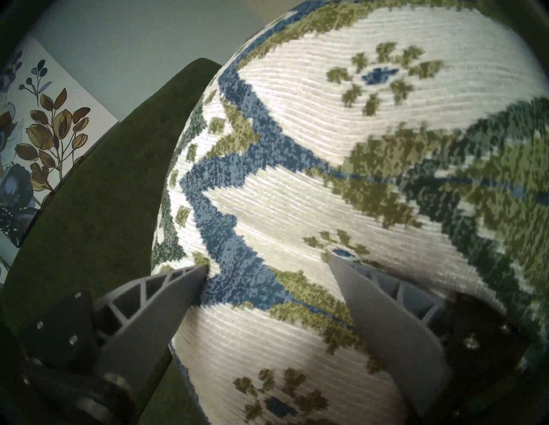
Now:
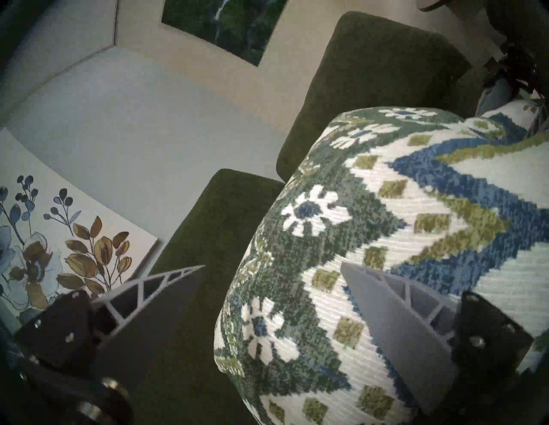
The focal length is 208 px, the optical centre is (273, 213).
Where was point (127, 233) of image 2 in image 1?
[88, 109]
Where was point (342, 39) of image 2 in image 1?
out of view
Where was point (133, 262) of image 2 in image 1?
[88, 141]
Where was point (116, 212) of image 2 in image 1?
[83, 86]
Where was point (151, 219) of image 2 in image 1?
[116, 100]
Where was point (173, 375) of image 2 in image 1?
[96, 246]
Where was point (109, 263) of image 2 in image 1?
[65, 137]
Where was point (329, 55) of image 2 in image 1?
out of view
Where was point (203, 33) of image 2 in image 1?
out of view
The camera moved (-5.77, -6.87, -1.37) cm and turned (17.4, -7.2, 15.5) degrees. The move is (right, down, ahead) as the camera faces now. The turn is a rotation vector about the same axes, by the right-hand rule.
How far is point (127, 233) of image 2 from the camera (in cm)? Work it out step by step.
Match in image 1: (88, 109)
Lens distortion: too large to triangulate
Depth by eye ≈ 81.7 cm
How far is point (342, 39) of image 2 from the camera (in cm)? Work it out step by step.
Match in image 1: out of view, so can't triangulate
Depth by eye ≈ 38.6 cm
